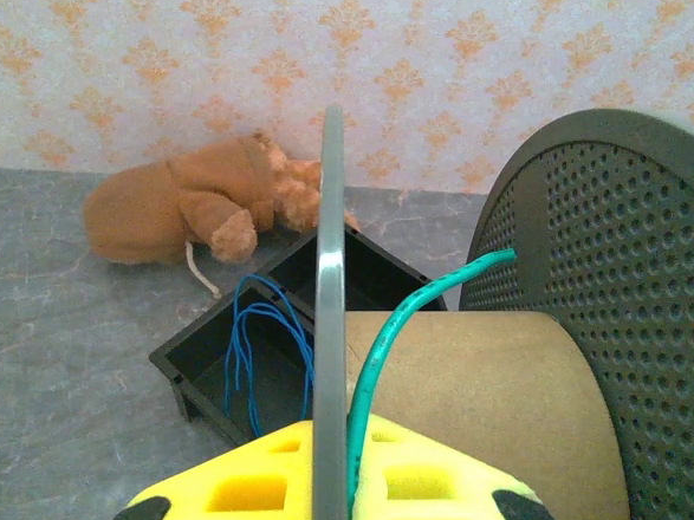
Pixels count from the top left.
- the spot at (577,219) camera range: 133 mm.
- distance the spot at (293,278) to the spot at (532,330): 386 mm.
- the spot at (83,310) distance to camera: 482 mm.
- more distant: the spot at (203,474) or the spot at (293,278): The spot at (293,278).
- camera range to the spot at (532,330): 135 mm.
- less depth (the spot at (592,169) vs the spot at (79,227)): The spot at (592,169).
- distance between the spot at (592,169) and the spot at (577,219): 14 mm.
